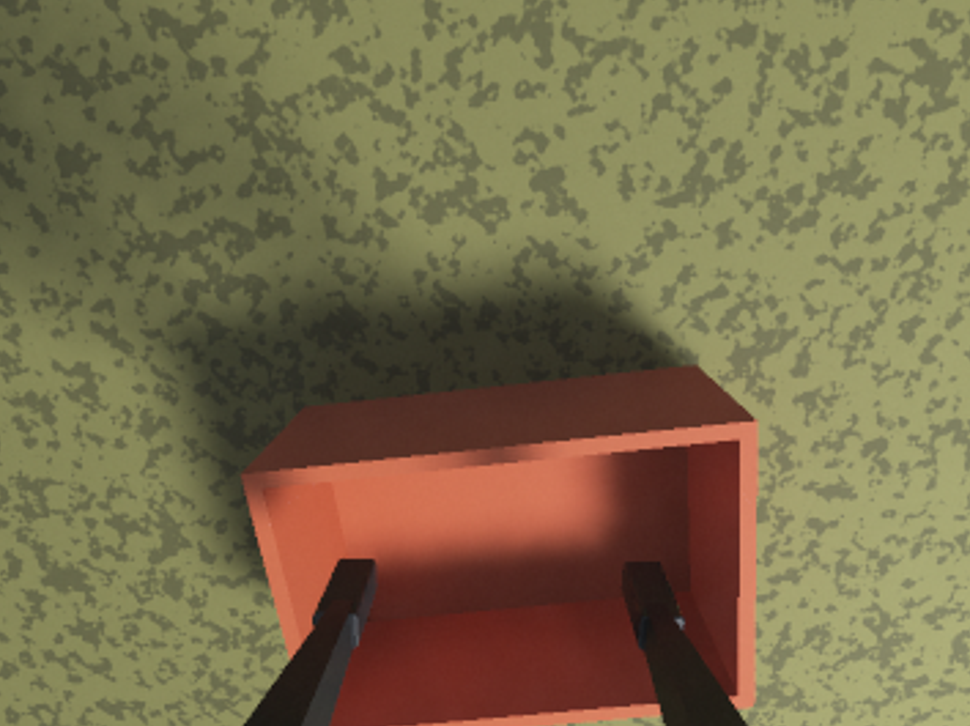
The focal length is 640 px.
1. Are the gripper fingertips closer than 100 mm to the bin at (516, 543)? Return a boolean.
true
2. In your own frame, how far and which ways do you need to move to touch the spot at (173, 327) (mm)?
Getting the fingertips onto the spot at (173, 327) requires moving 117 mm to the left, 54 mm up and 75 mm forward.
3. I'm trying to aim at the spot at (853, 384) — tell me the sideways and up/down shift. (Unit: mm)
The end effector points straight at the spot at (853, 384) after shifting 130 mm to the right and 32 mm up.
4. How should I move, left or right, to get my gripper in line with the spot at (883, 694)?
From the hand's current position, the spot at (883, 694) is to the right.
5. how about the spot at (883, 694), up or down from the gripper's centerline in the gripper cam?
To point straight at the spot at (883, 694), the robot's hand shifts in its camera picture down.
